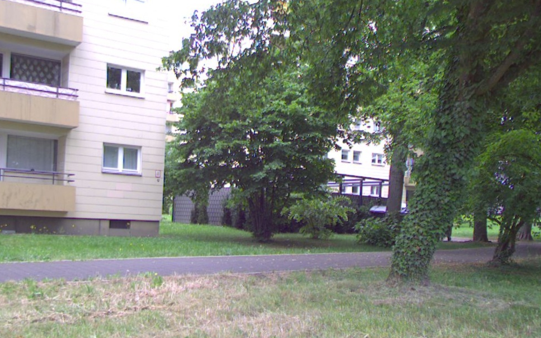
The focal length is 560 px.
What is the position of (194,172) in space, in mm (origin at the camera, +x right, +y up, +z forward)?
(-2519, -110, 18331)

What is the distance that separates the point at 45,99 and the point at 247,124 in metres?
6.30

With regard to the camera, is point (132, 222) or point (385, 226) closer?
point (132, 222)

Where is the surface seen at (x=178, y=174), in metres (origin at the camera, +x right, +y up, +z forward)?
(-3.46, -0.21, 20.69)

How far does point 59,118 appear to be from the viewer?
16.9 meters

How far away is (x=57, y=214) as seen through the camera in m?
17.4

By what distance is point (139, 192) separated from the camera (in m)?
19.2

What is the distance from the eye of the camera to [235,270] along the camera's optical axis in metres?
10.3

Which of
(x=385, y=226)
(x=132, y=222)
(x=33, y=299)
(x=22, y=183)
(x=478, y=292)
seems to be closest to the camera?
(x=33, y=299)

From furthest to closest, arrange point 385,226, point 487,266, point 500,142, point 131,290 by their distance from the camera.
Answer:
point 385,226 > point 487,266 > point 500,142 > point 131,290

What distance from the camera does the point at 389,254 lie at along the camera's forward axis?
8993 mm

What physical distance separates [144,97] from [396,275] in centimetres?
1298

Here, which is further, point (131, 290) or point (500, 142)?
point (500, 142)

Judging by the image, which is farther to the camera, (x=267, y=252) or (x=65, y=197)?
(x=65, y=197)

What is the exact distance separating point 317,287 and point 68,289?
3603mm

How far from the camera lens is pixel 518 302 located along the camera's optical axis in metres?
7.86

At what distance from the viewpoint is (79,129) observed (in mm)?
18006

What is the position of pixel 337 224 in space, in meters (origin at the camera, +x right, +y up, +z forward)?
(3.13, -2.56, 27.10)

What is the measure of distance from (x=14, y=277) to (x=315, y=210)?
16.4 meters

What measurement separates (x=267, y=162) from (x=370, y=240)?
207 inches

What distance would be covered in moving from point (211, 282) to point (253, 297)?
140cm

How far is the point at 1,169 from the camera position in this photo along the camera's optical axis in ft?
56.8

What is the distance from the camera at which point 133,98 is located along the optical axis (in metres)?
19.2
